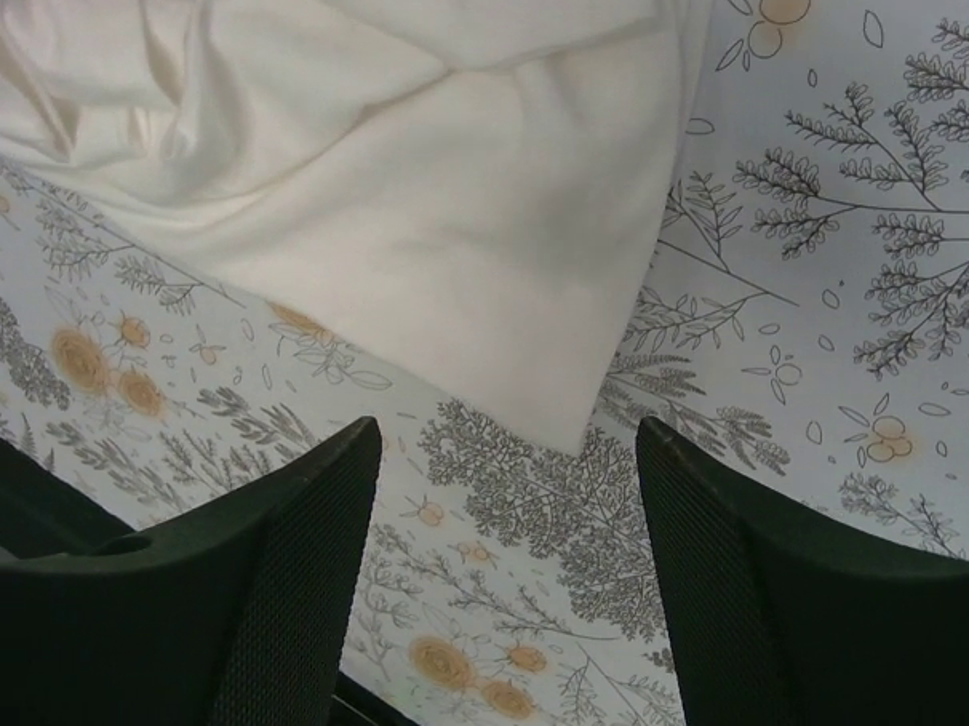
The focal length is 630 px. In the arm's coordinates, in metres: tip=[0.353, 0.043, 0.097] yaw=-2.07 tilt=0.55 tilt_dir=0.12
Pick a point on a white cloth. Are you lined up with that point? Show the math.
White cloth: pixel (418, 151)
Spot straight below the gripper: (594, 304)
Offset right in the picture: about -0.064 m
Offset up in the picture: about 0.052 m
Picture right, in the arm's axes = (cos(yaw), sin(yaw)) = (cos(-2.07), sin(-2.07)) = (-0.479, -0.878)
Picture up, in the arm's axes = (-sin(yaw), cos(yaw)) = (0.878, -0.479)
Move = offset right * picture right + offset up * picture up = -0.064 * (-0.479, -0.878) + 0.052 * (0.878, -0.479) = (0.076, 0.031) m
Goal = tip + move = (0.353, 0.043) + (0.076, 0.031) = (0.429, 0.074) m
Distance to move = sqrt(0.076^2 + 0.031^2) = 0.082 m
Lined up (within 0.02 m)? 0.082 >= 0.02, so no
